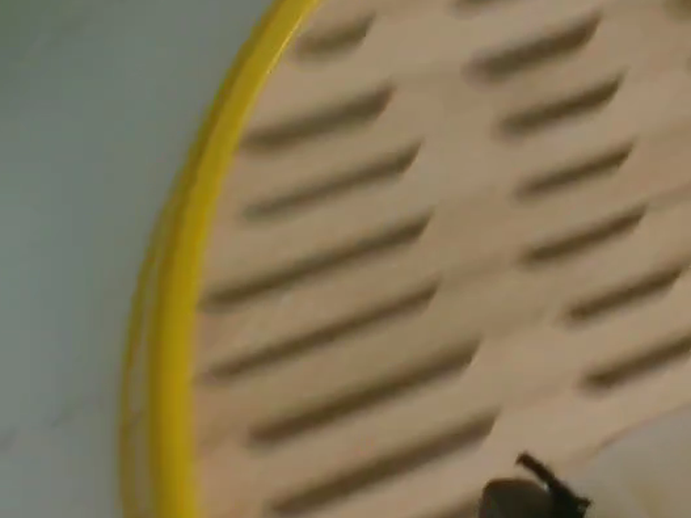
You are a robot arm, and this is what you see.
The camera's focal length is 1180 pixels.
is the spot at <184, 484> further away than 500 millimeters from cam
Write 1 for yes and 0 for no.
0

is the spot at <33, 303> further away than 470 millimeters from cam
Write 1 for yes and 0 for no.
0

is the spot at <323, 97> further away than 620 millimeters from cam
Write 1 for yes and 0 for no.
0

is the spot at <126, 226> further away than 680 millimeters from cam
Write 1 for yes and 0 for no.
0

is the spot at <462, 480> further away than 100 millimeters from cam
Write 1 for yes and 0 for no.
1

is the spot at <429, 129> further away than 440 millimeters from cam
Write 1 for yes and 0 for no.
0

